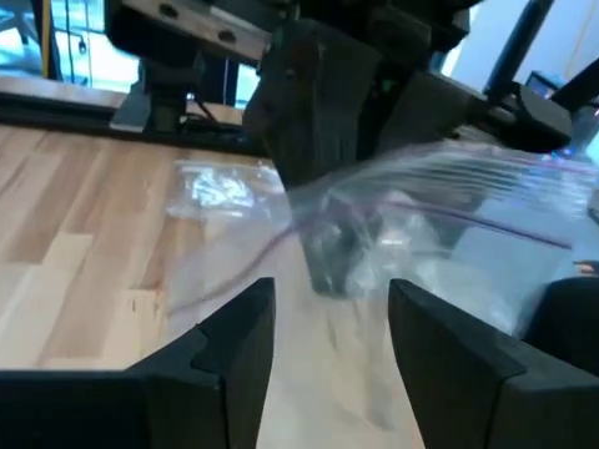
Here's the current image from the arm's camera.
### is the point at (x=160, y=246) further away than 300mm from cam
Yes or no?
yes

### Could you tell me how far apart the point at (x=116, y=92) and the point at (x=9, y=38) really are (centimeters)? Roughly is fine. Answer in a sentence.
In the real scene, the point at (x=116, y=92) and the point at (x=9, y=38) are separated by 263cm, point to point.

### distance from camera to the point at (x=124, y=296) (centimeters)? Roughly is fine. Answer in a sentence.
The point at (x=124, y=296) appears at a camera distance of 41cm.

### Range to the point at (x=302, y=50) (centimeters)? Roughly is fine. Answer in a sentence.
From the lens, the point at (x=302, y=50) is about 13cm away.

